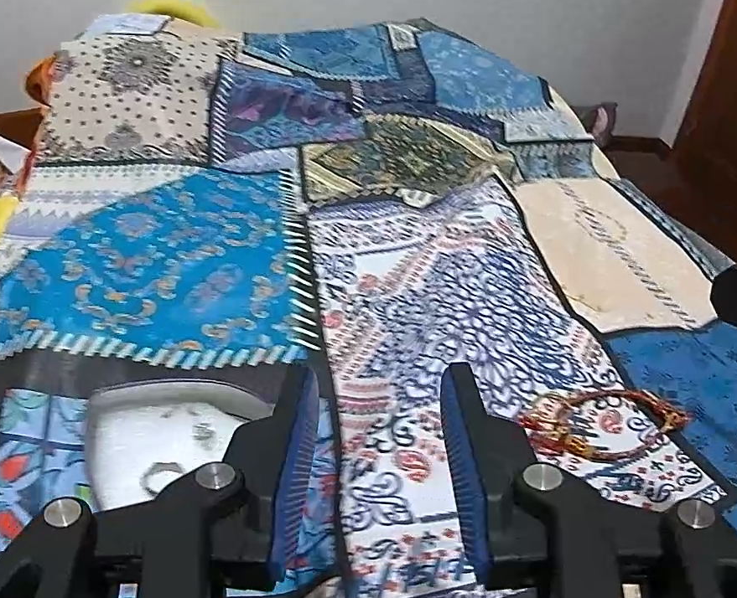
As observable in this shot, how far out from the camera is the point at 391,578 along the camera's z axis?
0.17 m

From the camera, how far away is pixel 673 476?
202 mm

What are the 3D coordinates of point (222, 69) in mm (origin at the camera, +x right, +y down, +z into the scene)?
(-199, -305, 625)

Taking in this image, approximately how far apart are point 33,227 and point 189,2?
1077 millimetres

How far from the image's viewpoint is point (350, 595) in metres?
0.17

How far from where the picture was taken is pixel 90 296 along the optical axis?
0.975 feet

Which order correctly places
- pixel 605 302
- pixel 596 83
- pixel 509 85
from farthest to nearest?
1. pixel 596 83
2. pixel 509 85
3. pixel 605 302

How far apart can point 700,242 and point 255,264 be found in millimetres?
411

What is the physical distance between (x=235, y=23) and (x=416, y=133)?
1062 mm

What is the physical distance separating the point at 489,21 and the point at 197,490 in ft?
5.80

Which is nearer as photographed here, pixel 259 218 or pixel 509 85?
pixel 259 218

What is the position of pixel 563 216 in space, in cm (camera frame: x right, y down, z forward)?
(17.3, -7.1, 42.9)

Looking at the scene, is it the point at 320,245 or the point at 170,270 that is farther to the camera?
the point at 320,245

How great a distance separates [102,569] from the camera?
6.7 centimetres

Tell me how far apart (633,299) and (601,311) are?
0.04 meters

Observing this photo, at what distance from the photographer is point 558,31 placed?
1.58 meters

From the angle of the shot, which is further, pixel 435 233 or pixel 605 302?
pixel 435 233

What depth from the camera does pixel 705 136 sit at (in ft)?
5.85

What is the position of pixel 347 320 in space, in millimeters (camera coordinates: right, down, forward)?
(-14, 14, 334)

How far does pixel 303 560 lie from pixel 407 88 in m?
0.70

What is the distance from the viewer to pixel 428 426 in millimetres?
234

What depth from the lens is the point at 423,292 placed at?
31.9 cm

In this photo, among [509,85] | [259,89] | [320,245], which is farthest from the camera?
[509,85]
